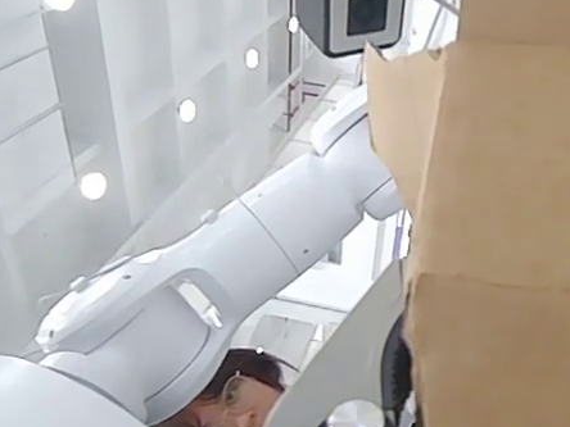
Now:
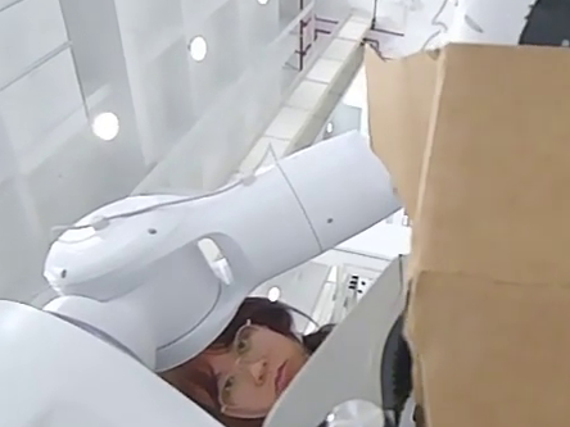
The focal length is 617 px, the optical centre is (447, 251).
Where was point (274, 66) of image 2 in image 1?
[261, 127]
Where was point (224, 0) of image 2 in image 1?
[213, 65]
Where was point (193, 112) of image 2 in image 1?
[180, 172]
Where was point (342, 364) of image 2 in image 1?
moved
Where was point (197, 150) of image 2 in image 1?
[183, 209]
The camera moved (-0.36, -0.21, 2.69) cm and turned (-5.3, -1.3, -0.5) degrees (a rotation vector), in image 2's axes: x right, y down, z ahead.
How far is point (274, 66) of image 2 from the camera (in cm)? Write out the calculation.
In image 1: (261, 127)
Lens distortion: small
Corrected for the turn = (261, 127) rotated by (5.3, 1.3, 0.5) degrees = (273, 66)
Shift in x = 273 − 274 = -1 px, too small to triangulate
Depth ≈ 668.7 cm
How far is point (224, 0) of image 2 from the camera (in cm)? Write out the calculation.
In image 1: (213, 65)
Lens distortion: small
Corrected for the turn = (213, 65) rotated by (5.3, 1.3, 0.5) degrees = (223, 1)
Shift in x = 223 − 224 = -1 px, too small to triangulate
Depth ≈ 585.2 cm
